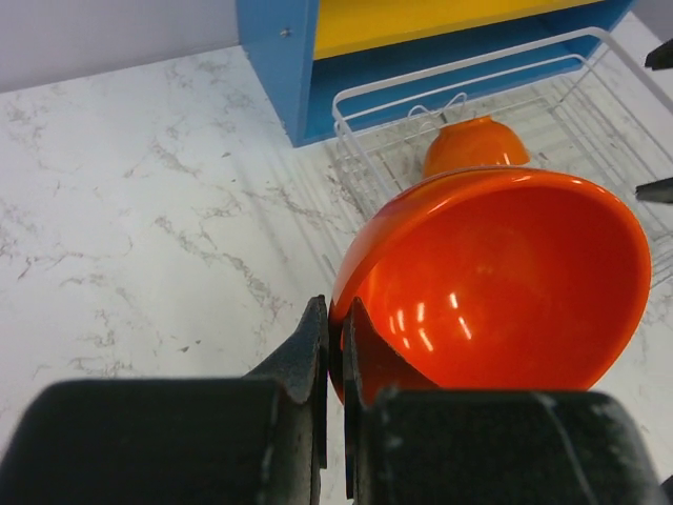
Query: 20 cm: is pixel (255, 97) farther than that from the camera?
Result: Yes
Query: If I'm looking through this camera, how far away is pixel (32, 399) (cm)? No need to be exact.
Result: Around 36 cm
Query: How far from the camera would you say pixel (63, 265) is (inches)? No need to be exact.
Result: Around 16 in
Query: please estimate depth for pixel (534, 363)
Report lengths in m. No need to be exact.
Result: Around 0.17 m
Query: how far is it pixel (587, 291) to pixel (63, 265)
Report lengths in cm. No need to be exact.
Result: Around 45 cm
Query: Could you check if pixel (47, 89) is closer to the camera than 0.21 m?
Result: No
